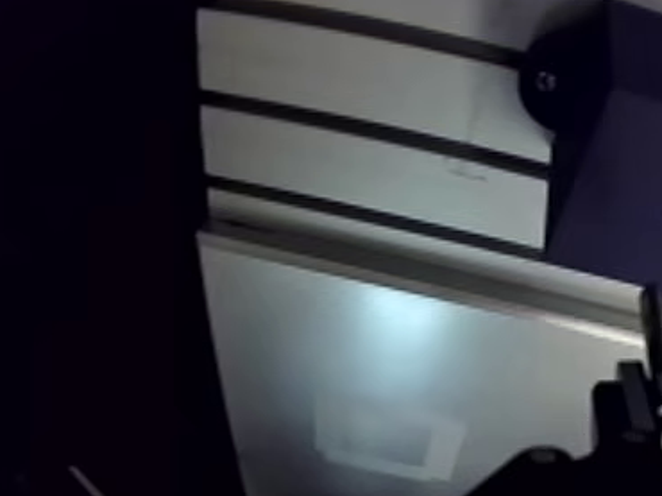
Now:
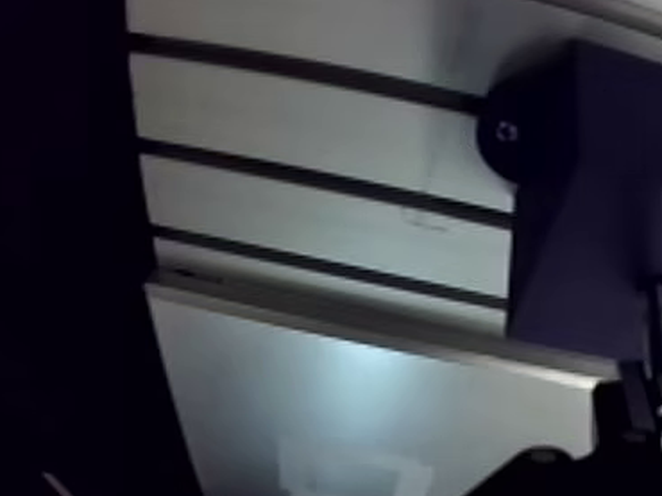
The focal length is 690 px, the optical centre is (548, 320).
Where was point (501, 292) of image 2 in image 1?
[537, 242]
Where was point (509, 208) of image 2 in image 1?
[546, 158]
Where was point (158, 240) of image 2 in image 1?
[212, 191]
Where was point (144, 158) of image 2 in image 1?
[204, 108]
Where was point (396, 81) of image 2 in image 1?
[444, 37]
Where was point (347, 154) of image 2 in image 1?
[397, 105]
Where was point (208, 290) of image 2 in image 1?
[257, 240]
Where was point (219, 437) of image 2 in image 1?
[257, 394]
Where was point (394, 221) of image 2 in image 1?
[438, 170]
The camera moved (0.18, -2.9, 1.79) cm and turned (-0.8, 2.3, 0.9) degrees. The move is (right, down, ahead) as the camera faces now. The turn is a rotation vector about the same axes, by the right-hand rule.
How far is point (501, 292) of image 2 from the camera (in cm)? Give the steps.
Same point in image 1: (537, 242)
Lens distortion: small
Without the rotation = (537, 242) rotated by (0.8, -2.3, -0.9) degrees = (508, 233)
Shift in y = 233 - 292 = -59 px
Pixels from centre = 233 - 320 = -87 px
Depth = (focal length * move down - pixels from centre * move ahead) / shift = (690 * (-2.9) - (-87) * 1.79) / (-59) = (-2001 - (-155.73)) / (-59) = -1845.27 / (-59) = 31.3 cm
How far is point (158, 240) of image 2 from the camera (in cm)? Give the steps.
Same point in image 1: (212, 191)
Lens distortion: too large to triangulate
Depth by eye: about 28.7 cm
